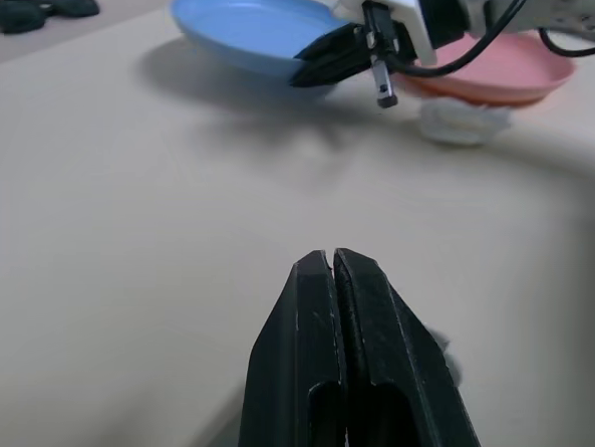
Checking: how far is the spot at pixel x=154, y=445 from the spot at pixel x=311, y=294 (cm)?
11.9
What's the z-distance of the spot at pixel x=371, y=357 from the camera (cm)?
6.0
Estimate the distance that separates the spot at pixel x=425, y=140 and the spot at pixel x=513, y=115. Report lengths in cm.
10.9
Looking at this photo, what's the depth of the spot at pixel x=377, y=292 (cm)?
7.3
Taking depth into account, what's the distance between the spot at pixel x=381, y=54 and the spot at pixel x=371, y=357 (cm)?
21.9
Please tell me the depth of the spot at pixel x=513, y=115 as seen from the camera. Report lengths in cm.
36.7
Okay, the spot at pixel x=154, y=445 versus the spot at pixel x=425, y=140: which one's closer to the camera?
spot at pixel x=154, y=445
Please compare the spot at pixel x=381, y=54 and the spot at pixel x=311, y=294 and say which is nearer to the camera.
spot at pixel x=311, y=294
